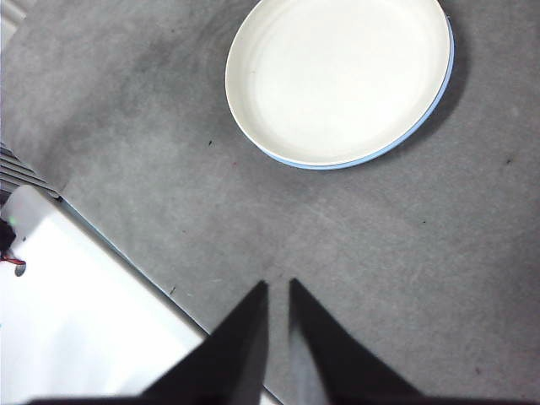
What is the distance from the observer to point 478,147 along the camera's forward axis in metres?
0.30

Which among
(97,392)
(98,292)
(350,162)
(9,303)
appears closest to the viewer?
(350,162)

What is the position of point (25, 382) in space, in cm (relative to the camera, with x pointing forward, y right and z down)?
(40.8, -27.0, 19.5)

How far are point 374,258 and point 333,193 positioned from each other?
6.8cm

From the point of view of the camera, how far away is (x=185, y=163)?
415 mm

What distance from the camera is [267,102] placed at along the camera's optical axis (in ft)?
1.27

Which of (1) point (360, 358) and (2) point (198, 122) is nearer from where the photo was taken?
(1) point (360, 358)

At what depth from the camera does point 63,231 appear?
1.483ft

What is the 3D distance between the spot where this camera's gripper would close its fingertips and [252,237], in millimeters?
236

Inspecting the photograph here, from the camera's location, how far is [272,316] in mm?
328

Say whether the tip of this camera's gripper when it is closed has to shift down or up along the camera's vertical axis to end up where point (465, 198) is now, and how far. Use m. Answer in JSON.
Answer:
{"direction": "up", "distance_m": 0.032}

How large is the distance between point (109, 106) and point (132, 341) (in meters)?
0.29

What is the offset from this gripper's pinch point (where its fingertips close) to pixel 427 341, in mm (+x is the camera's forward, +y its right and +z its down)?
(155, 108, 72)

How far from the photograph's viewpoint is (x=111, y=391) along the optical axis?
0.36 metres

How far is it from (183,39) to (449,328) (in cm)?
42.6

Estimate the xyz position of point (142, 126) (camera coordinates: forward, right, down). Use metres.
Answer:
(0.456, -0.161, -0.089)

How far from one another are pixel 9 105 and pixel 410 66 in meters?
0.58

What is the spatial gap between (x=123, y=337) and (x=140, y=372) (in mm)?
40

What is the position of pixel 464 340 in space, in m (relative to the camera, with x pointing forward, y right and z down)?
(0.269, 0.132, 0.098)

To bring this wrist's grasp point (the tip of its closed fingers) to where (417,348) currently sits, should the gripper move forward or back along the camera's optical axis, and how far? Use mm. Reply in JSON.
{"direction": "forward", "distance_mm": 156}

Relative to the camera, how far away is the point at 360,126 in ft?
1.12

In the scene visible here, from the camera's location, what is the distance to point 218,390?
0.07 metres

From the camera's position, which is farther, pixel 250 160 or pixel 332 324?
pixel 250 160

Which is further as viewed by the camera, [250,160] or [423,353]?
[250,160]

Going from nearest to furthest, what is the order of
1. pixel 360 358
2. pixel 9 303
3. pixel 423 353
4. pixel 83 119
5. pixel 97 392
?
1. pixel 360 358
2. pixel 423 353
3. pixel 97 392
4. pixel 9 303
5. pixel 83 119

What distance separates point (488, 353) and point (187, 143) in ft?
1.11

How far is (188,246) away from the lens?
38.2 cm
